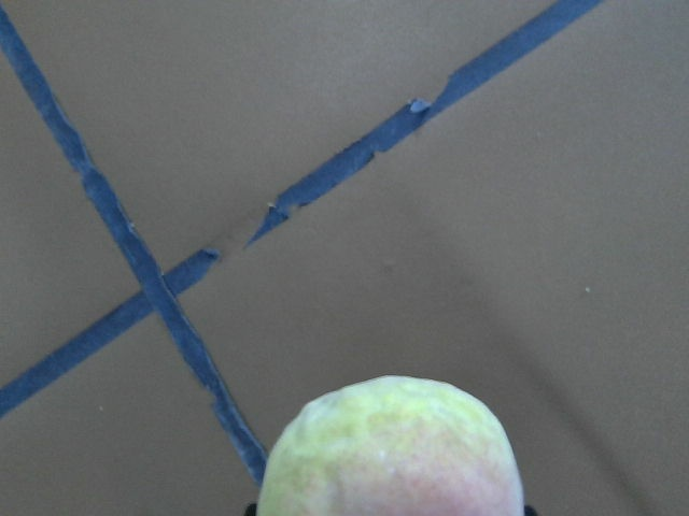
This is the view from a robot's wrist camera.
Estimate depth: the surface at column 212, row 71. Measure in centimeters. 20.2
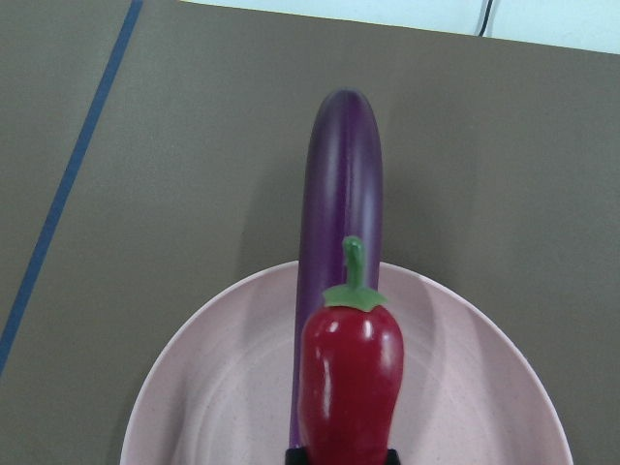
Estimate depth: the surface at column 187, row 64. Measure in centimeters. 33.5
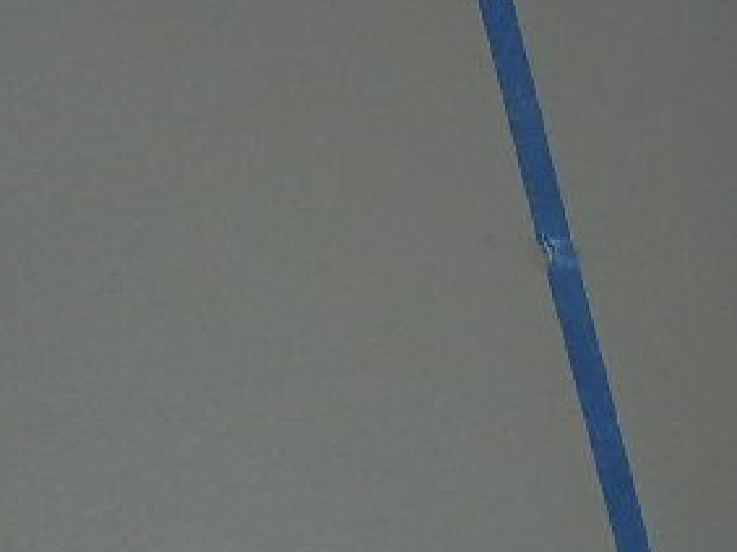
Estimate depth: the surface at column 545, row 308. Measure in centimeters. 36.8
